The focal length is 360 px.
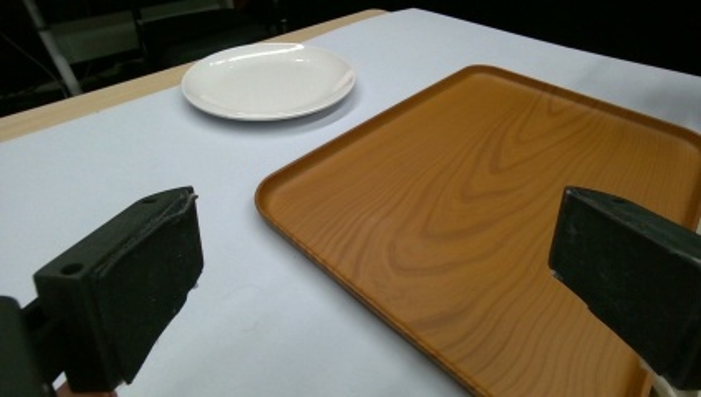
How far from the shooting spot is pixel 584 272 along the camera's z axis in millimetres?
82

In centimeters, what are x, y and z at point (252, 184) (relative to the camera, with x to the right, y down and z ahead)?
(-8.3, -1.2, 30.3)

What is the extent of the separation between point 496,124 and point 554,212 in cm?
13.0

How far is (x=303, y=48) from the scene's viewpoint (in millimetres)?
492

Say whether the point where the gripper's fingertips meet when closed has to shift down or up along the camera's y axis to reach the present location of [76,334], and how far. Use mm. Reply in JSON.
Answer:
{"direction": "down", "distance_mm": 20}

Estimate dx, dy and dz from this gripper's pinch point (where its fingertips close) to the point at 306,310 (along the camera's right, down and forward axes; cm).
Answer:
(-3.7, 6.6, 10.7)

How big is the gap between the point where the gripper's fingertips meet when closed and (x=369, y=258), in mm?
138

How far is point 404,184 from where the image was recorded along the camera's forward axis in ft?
0.99

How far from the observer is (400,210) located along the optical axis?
27.9cm

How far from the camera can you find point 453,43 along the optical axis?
0.56m

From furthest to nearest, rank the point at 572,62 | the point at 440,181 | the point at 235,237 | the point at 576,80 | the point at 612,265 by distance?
the point at 572,62 → the point at 576,80 → the point at 440,181 → the point at 235,237 → the point at 612,265

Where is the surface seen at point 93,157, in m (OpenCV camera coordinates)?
(-0.234, -0.037, 0.323)

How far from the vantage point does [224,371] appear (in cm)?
19.1

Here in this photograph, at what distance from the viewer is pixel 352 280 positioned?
9.12 inches

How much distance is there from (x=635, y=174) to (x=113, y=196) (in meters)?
0.46

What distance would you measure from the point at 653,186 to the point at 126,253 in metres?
0.40

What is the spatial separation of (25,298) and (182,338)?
0.11 meters

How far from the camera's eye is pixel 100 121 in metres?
0.37

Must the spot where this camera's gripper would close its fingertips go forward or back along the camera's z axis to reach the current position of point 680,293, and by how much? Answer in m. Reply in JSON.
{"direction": "back", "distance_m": 0.049}

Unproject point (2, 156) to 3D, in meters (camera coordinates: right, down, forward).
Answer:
(-0.314, -0.038, 0.322)

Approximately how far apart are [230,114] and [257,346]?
9.43 inches

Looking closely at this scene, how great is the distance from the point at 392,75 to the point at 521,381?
38.3 centimetres

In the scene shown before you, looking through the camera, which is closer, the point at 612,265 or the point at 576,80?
the point at 612,265

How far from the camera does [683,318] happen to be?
0.06m

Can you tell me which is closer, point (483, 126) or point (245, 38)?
point (483, 126)

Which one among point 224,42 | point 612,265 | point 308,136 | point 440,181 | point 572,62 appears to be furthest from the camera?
point 224,42
